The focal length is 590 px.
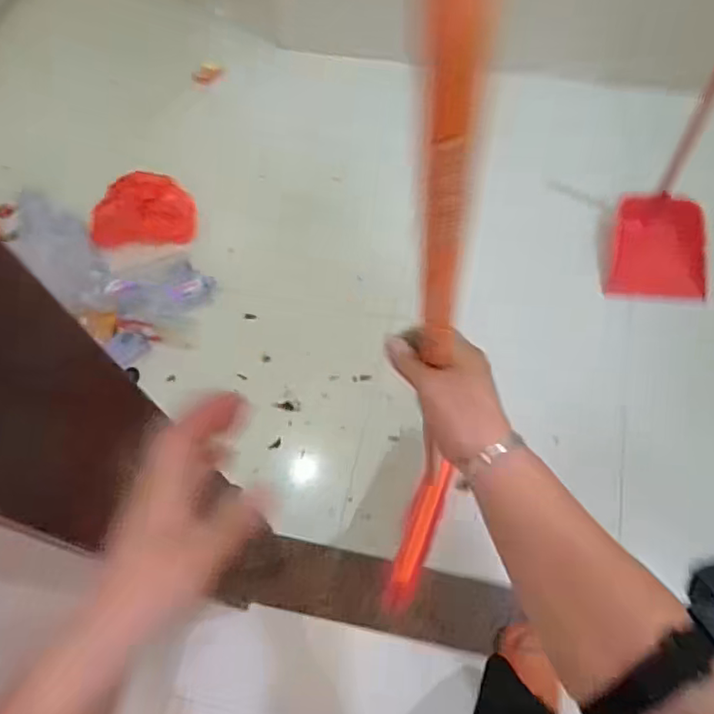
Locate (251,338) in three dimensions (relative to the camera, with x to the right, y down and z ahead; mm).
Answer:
(-268, -43, 1541)

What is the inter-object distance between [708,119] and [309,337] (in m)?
1.047

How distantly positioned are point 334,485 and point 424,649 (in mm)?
413

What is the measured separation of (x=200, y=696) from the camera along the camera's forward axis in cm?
116.8

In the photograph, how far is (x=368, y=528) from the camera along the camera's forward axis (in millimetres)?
1335

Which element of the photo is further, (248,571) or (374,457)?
(374,457)

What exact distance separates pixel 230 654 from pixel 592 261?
1213mm

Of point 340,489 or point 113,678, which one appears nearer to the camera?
point 113,678

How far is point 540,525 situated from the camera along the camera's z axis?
14.68 inches

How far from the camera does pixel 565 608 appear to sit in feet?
1.151

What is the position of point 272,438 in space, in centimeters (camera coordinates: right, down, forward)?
(-19.7, 19.8, 141.4)

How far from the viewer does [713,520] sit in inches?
47.23

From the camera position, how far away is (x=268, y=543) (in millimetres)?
1244

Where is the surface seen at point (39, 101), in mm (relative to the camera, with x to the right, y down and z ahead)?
(-1022, -823, 2009)

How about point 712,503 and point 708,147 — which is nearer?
point 712,503

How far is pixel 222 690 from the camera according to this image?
115.9 cm

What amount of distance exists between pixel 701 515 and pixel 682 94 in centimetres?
95.5

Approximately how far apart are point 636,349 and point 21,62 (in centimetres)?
205.3

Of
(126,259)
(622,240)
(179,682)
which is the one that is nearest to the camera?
(179,682)

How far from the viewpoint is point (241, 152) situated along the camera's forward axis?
1800mm

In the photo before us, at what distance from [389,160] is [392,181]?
0.166 ft

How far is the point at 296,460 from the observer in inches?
54.99

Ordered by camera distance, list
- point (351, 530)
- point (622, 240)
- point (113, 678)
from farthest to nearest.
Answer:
1. point (622, 240)
2. point (351, 530)
3. point (113, 678)
